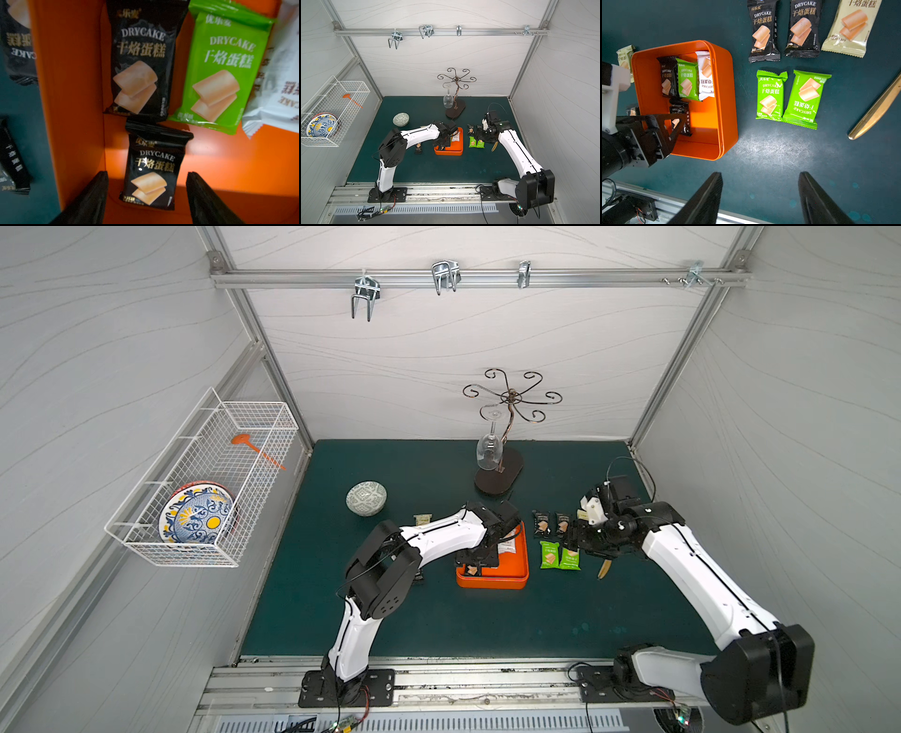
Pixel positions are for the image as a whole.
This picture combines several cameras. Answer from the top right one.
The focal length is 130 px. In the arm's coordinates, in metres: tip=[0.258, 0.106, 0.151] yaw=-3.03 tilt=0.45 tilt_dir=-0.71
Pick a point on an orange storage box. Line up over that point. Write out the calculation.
Orange storage box: pixel (727, 96)
Spot straight below the gripper: (783, 129)
Error right in the image ≈ -0.095 m
Error up in the image ≈ 0.055 m
Image right, in the arm's axes = (cos(yaw), sin(yaw)) = (cos(-3.03), sin(-3.03)) = (-0.994, -0.111)
Image up, in the arm's axes = (-sin(yaw), cos(yaw)) = (0.111, -0.994)
Move = error right × image right + error up × image up = -0.095 × (-0.994, -0.111) + 0.055 × (0.111, -0.994) = (0.101, -0.044) m
Goal = tip + move = (0.258, 0.106) + (0.101, -0.044) = (0.359, 0.062) m
Length of the move = √(0.101² + (-0.044)²) = 0.110 m
Lined up before moving (within 0.02 m)? 0.110 ≥ 0.02, so no
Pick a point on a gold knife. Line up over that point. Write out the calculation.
Gold knife: pixel (892, 87)
Spot straight below the gripper: (783, 129)
Error right in the image ≈ 0.142 m
Error up in the image ≈ 0.070 m
Image right, in the arm's axes = (cos(yaw), sin(yaw)) = (cos(-3.03), sin(-3.03)) = (-0.994, -0.111)
Image up, in the arm's axes = (-sin(yaw), cos(yaw)) = (0.111, -0.994)
Move = error right × image right + error up × image up = 0.142 × (-0.994, -0.111) + 0.070 × (0.111, -0.994) = (-0.133, -0.085) m
Goal = tip + move = (0.258, 0.106) + (-0.133, -0.085) = (0.125, 0.021) m
Length of the move = √((-0.133)² + (-0.085)²) = 0.158 m
Lined up before moving (within 0.02 m)? 0.158 ≥ 0.02, so no
